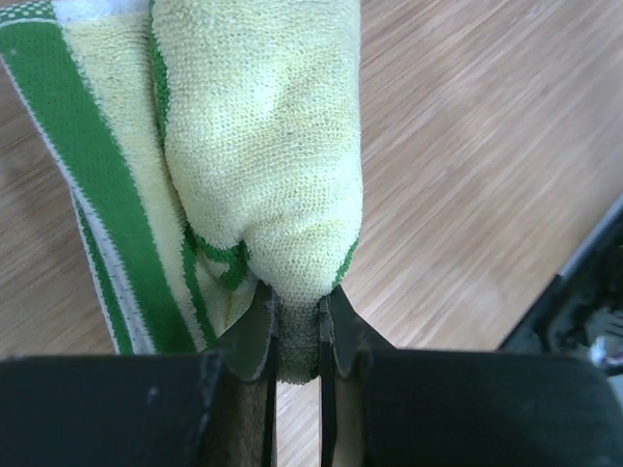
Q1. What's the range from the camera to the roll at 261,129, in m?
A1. 0.110 m.

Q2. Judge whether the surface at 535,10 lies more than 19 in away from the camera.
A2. No

